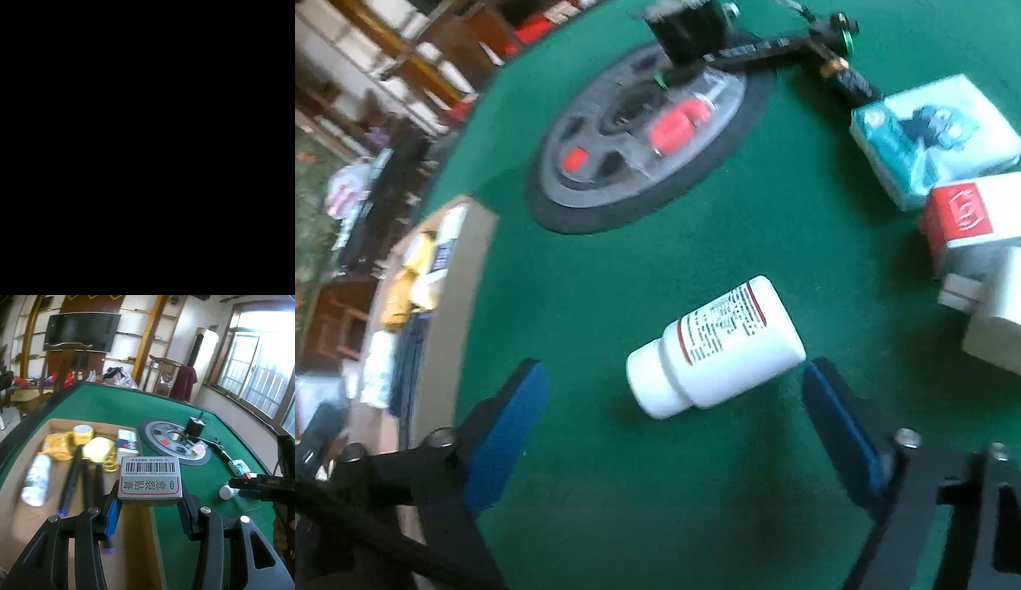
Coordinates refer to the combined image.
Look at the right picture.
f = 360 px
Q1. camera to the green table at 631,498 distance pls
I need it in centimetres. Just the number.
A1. 14.9

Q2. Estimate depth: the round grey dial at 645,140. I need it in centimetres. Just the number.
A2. 23.7

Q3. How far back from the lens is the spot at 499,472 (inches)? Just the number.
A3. 3.1

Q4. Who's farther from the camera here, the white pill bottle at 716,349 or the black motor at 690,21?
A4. black motor

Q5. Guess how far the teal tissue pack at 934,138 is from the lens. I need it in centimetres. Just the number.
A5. 10.5

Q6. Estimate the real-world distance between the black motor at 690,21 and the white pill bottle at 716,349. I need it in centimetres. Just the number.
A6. 23.0

